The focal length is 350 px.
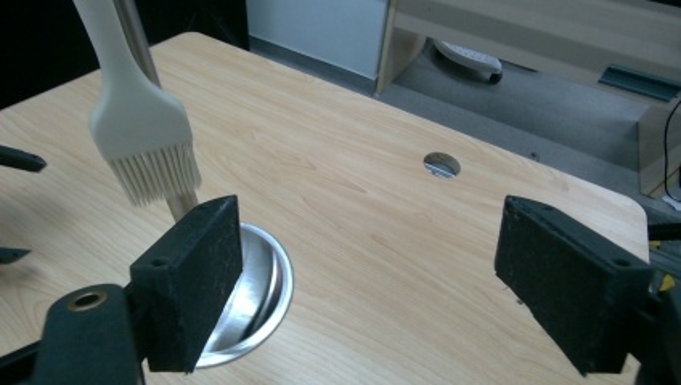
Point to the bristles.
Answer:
(156,174)

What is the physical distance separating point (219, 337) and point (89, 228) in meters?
0.191

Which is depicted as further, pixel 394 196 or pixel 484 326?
pixel 394 196

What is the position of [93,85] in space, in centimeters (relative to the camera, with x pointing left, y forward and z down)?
(37.8, 53.3, -16.4)

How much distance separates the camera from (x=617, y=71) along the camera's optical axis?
1175mm

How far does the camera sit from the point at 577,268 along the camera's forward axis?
0.225ft

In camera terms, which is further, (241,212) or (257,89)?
(257,89)

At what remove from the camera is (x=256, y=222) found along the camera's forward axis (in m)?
0.382

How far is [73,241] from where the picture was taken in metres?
0.348

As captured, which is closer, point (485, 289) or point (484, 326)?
point (484, 326)

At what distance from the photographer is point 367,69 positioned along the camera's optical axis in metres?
1.636

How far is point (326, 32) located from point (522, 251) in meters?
1.732

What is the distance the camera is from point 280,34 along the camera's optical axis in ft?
5.861

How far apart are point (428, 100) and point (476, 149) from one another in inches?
49.20

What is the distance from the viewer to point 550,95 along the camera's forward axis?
1782 mm

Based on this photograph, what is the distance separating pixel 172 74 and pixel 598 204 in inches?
25.57

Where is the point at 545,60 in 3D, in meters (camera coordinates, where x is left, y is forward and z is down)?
(-0.750, 1.265, -0.483)

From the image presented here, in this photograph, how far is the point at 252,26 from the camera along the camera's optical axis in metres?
1.850
